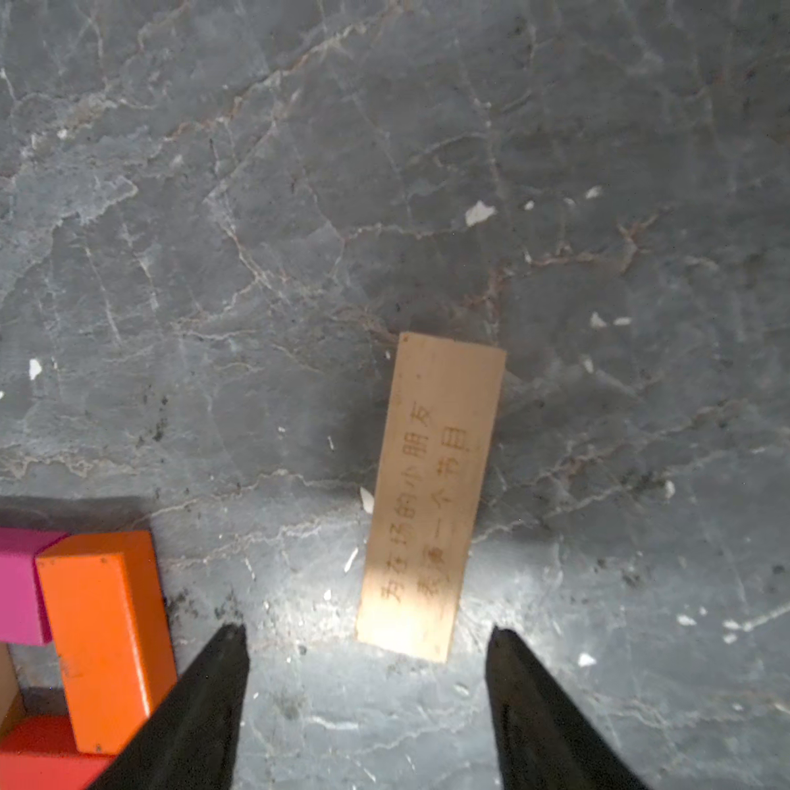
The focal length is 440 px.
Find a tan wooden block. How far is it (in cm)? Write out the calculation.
Pixel: (446, 385)
Endpoints: (398, 651), (454, 341)
Size in the image = sqrt((454 - 398)**2 + (651 - 341)**2) = 315 px
Physical size ~ 7.4 cm
Distance from the camera = focal length * physical size / size in the image = 440 * 7.4 / 315 = 10.3 cm
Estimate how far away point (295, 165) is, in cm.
11.4
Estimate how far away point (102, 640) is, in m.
0.13
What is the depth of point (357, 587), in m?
0.13
